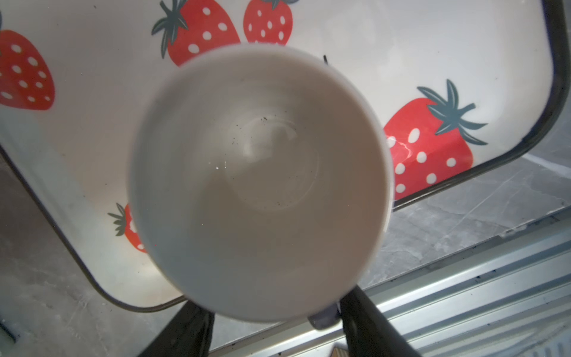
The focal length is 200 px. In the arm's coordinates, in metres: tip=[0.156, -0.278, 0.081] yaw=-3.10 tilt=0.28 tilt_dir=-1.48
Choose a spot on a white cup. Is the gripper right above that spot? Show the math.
White cup: pixel (276, 145)
Where the gripper would land: (276, 290)
Error right in the picture ≈ 0.000 m
Error up in the picture ≈ 0.061 m
Picture right, in the arm's axes = (cos(yaw), sin(yaw)) = (cos(-3.10), sin(-3.10)) = (-0.999, -0.042)
Picture up, in the arm's axes = (-sin(yaw), cos(yaw)) = (0.042, -0.999)
Move = error right × picture right + error up × picture up = 0.000 × (-0.999, -0.042) + 0.061 × (0.042, -0.999) = (0.003, -0.061) m
New position = tip + move = (0.156, -0.278) + (0.003, -0.061) = (0.159, -0.339) m
Distance to move = √(0.003² + (-0.061)²) = 0.061 m
Lined up (within 0.02 m)? 0.061 ≥ 0.02, so no
